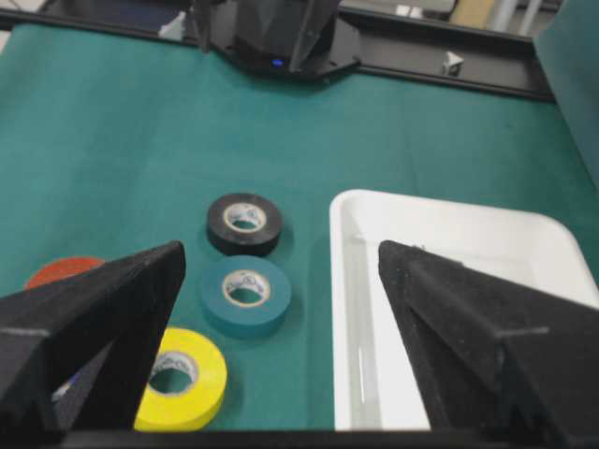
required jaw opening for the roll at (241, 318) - 66 mm
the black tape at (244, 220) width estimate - 62 mm
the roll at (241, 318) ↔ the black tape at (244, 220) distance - 111 mm
